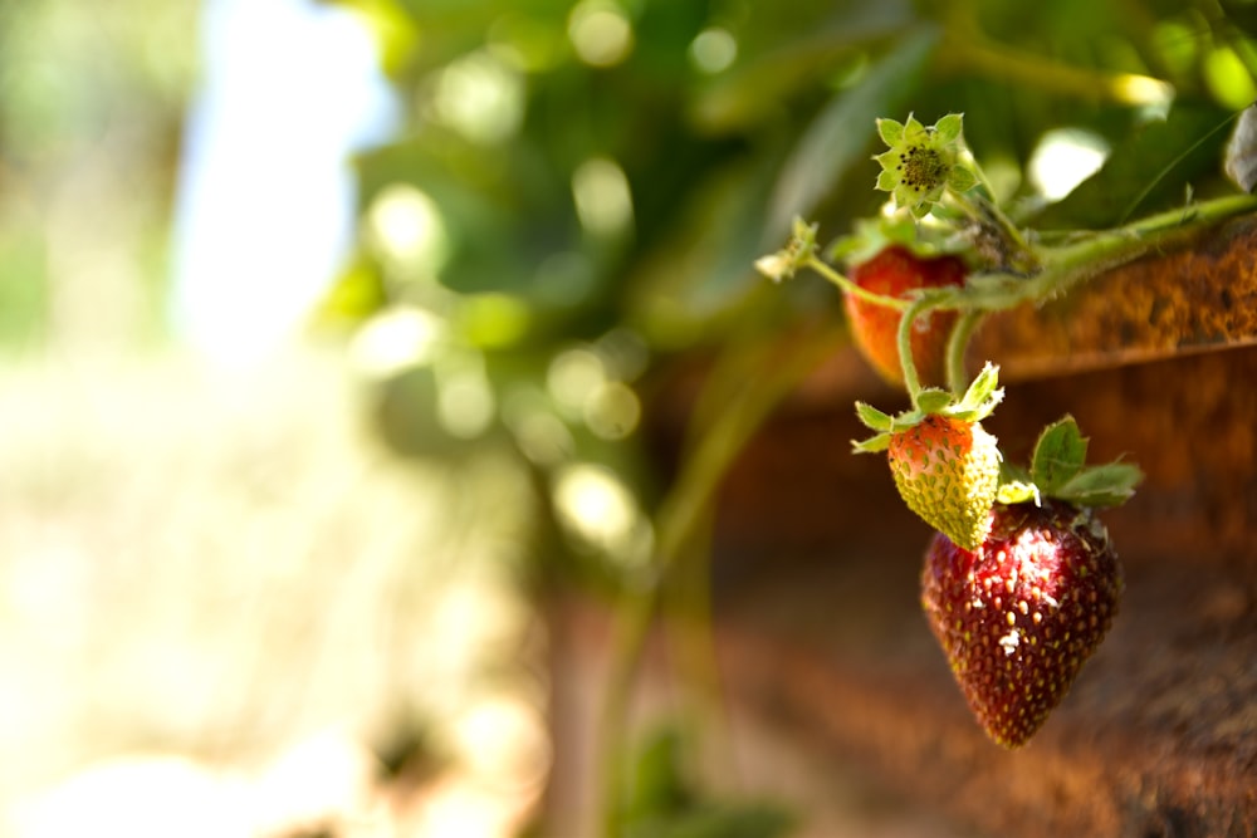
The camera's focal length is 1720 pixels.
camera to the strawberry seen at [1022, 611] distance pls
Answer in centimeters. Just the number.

24.5

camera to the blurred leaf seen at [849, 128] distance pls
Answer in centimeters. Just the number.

31.7

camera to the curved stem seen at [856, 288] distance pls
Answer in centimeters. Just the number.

24.3

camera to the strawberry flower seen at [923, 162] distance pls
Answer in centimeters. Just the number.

23.6

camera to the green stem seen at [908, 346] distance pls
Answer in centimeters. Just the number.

24.8

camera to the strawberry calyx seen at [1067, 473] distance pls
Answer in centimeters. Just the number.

25.2

